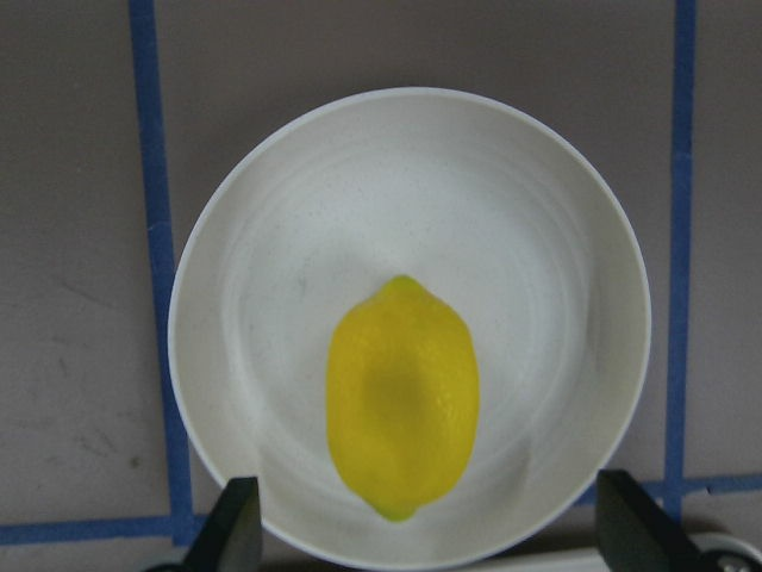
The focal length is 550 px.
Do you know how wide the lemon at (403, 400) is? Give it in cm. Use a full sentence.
The true width of the lemon at (403, 400) is 5.6 cm.
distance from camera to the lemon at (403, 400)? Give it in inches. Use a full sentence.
The lemon at (403, 400) is at a depth of 7.4 in.
